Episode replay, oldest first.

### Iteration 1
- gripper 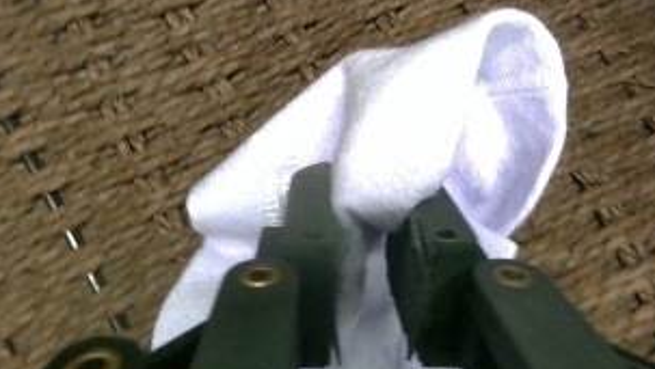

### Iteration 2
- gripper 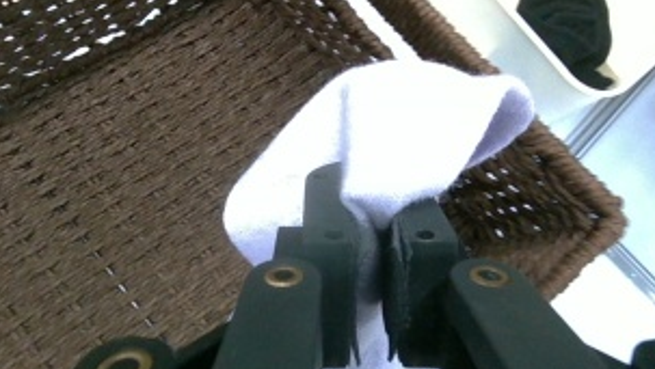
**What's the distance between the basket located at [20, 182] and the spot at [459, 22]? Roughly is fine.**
29cm.

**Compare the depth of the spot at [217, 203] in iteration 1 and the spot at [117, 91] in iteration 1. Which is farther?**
The spot at [117, 91] in iteration 1.

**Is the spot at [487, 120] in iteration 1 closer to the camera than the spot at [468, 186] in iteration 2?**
Yes.

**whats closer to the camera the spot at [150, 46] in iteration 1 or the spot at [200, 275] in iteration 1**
The spot at [200, 275] in iteration 1.

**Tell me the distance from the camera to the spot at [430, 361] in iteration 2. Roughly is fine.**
8cm.

